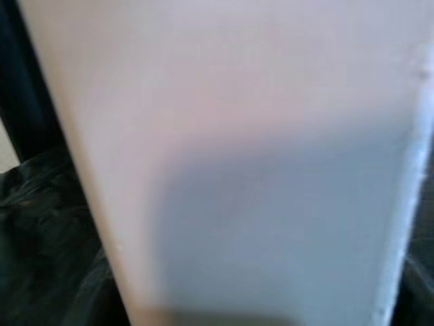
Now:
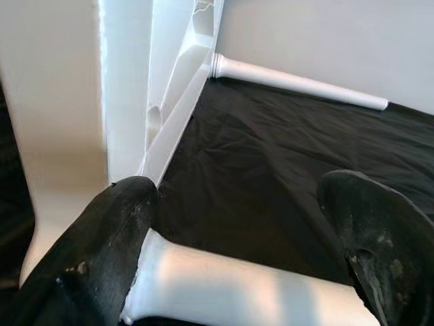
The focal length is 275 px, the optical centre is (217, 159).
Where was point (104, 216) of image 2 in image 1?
on the gripper
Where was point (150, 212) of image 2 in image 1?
on the gripper
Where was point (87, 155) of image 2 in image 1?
out of view
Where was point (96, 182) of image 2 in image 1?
out of view
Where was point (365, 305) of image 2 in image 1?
out of view
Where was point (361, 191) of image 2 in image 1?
on the gripper
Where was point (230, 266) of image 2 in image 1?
out of view
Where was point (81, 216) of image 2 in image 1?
on the gripper
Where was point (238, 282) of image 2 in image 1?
out of view
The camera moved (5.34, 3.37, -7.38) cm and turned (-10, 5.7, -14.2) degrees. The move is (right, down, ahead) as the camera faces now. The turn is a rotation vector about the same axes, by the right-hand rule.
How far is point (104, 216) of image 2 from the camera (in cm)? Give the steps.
Same point in image 1: it moves with the camera, so can't triangulate
Estimated depth ≈ 6.8 cm
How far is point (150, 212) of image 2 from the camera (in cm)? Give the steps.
Same point in image 1: it moves with the camera, so can't triangulate
Estimated depth ≈ 9.2 cm
